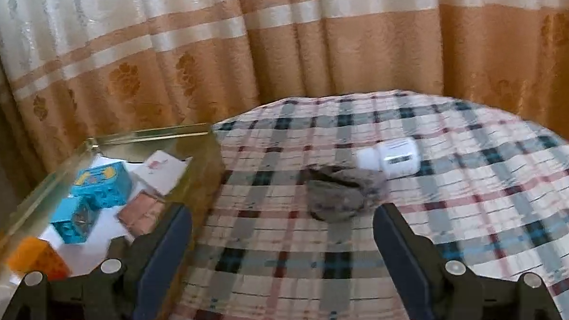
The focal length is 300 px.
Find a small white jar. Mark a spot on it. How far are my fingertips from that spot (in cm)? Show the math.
Where the fingertips would meet: pixel (283, 209), depth ≈ 12.9 cm
Small white jar: pixel (399, 158), depth ≈ 24.1 cm
Forward = object depth − fingertip depth = 24.1 − 12.9 = 11.2 cm
Right of the fingertips ≈ 10.1 cm
Down from the fingertips ≈ -1.1 cm
Distance = √(forward² + right² + down²) = √(11.2² + 10.1² + (-1.1)²) = 15.1 cm
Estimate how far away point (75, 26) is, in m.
0.549
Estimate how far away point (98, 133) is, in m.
0.663
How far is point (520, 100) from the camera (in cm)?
46.5
